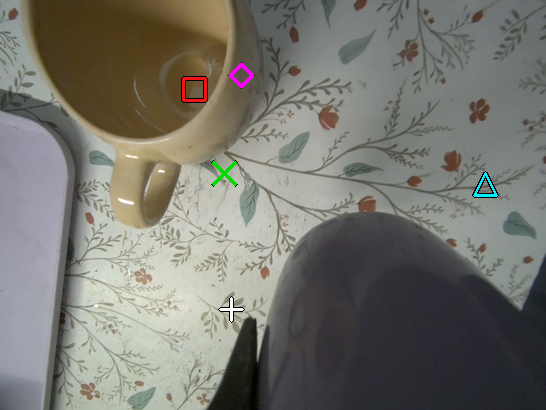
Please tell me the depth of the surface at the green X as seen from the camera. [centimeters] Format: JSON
{"value_cm": 18.6}
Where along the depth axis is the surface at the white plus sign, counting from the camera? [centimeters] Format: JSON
{"value_cm": 20.8}
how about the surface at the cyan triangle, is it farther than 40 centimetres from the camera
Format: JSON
{"value": false}
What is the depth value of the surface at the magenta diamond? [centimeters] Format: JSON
{"value_cm": 10.0}
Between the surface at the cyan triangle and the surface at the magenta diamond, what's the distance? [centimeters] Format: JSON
{"value_cm": 21.2}
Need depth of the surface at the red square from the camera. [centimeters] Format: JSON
{"value_cm": 16.9}
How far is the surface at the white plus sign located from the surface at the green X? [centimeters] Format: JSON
{"value_cm": 11.4}
